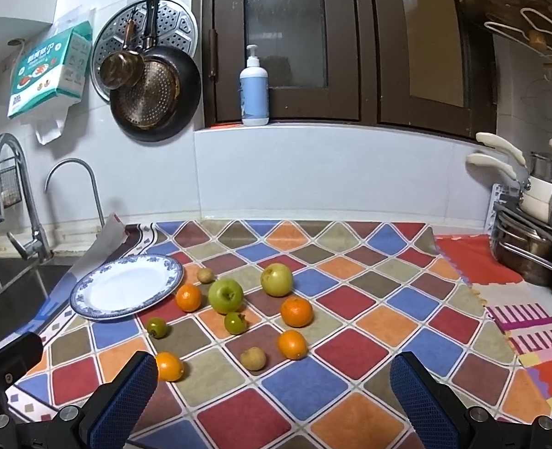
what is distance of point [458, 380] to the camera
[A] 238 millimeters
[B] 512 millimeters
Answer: [A]
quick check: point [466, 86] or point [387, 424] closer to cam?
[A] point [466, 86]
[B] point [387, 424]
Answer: [B]
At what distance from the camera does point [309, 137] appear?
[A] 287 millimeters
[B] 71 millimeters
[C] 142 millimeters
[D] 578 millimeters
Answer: [D]
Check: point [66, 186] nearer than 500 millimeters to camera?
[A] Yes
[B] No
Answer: [B]
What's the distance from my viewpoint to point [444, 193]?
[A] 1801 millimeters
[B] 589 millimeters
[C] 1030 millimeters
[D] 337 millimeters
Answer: [B]
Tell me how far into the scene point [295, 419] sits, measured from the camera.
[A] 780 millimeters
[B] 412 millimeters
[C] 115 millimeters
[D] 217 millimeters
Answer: [D]
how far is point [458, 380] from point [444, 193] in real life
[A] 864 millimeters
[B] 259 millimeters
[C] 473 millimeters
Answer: [C]
